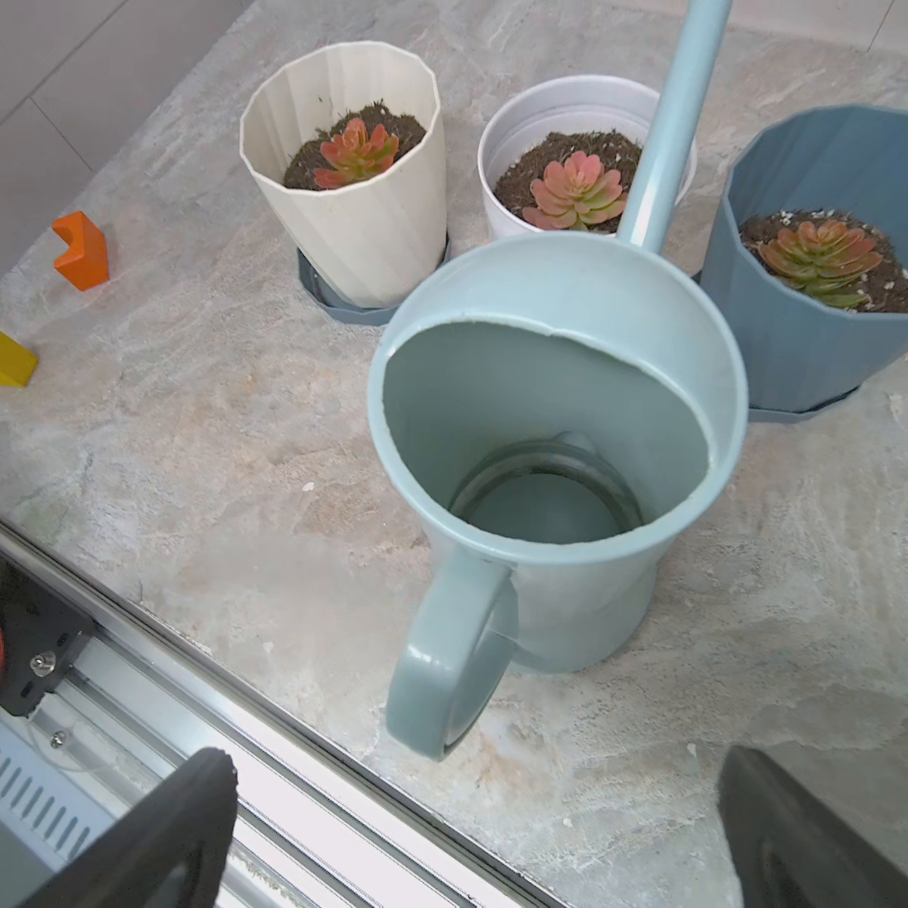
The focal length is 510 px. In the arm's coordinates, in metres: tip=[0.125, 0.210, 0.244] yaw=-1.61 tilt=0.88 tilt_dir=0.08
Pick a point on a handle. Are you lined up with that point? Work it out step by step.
Handle: pixel (445, 654)
Going straight down, the gripper lands at: (532, 736)
Error right in the picture: about -0.015 m
Error up in the picture: about 0.024 m
Picture right, in the arm's axes = (cos(yaw), sin(yaw)) = (cos(-1.61), sin(-1.61)) = (-0.039, -0.999)
Picture up, in the arm's axes = (-sin(yaw), cos(yaw)) = (0.999, -0.039)
Move = error right * picture right + error up * picture up = -0.015 * (-0.039, -0.999) + 0.024 * (0.999, -0.039) = (0.025, 0.014) m
Goal = tip + move = (0.125, 0.210) + (0.025, 0.014) = (0.150, 0.224) m
Length of the move = sqrt(0.025^2 + 0.014^2) = 0.029 m
Lined up (within 0.02 m)? 0.029 >= 0.02, so no
